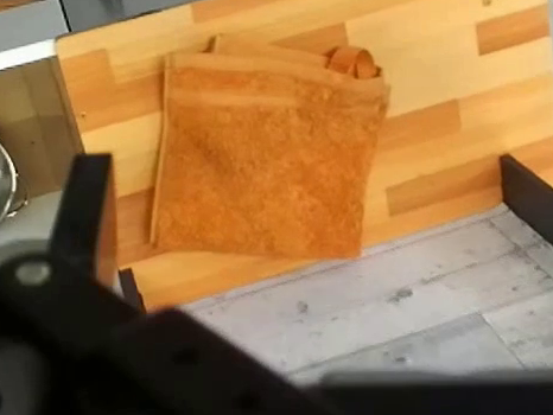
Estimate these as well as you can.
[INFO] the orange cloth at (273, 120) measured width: 17.4 centimetres
